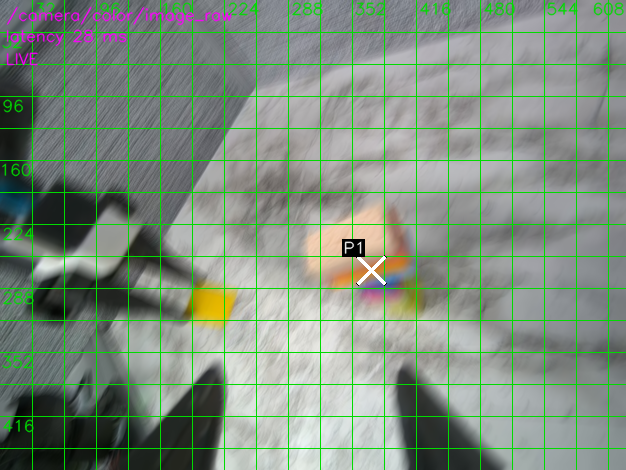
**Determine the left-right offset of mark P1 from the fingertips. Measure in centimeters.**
right by 4.4 centimetres

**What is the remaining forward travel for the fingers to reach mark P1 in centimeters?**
9.0 centimetres

